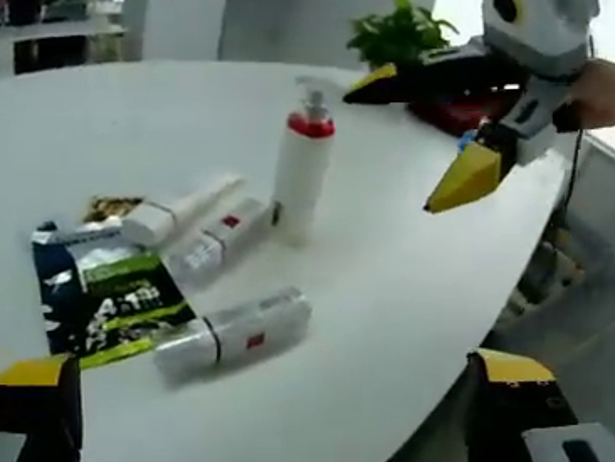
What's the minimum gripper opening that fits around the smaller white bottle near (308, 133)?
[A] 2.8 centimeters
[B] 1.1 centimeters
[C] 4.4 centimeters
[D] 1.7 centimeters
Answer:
[C]
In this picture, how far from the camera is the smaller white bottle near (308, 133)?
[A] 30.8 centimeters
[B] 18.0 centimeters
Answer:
[A]
